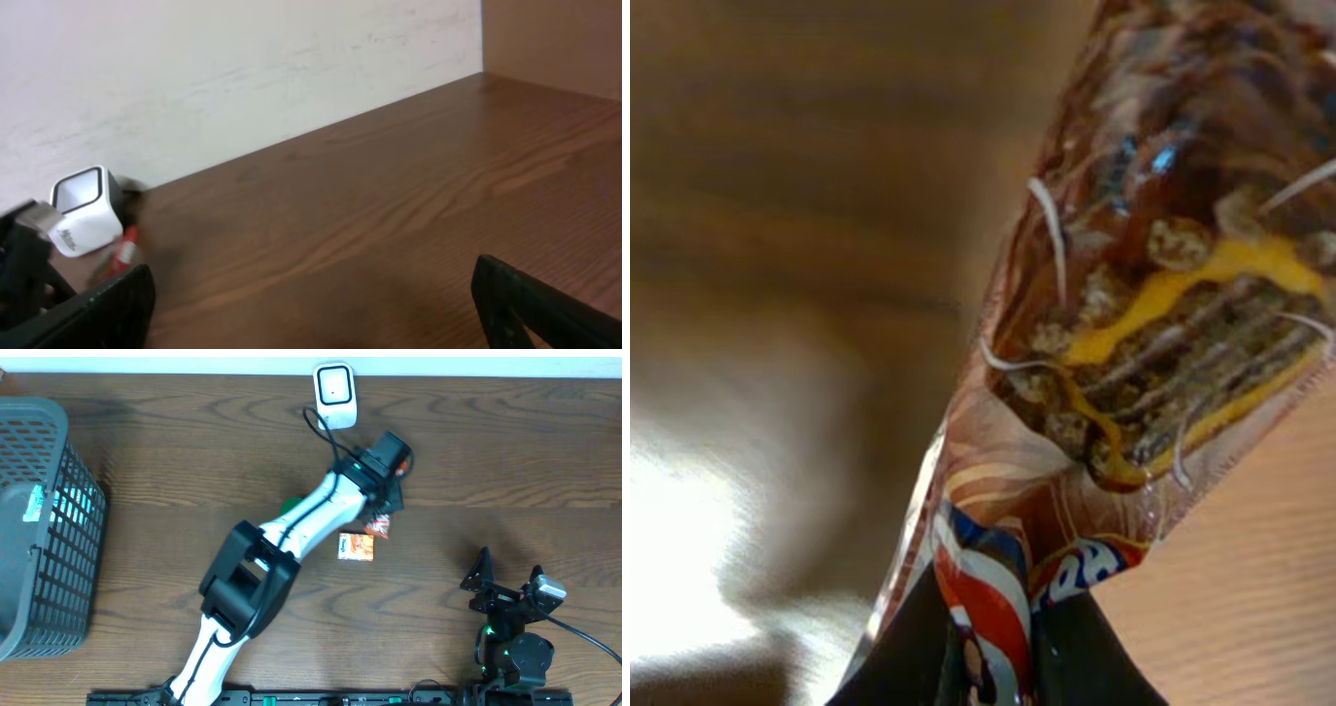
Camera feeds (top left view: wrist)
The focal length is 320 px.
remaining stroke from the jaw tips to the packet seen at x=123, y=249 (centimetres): 27.3
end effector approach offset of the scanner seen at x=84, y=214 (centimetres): 29.0
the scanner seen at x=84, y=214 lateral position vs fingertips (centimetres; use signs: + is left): 30.7
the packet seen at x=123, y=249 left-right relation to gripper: left
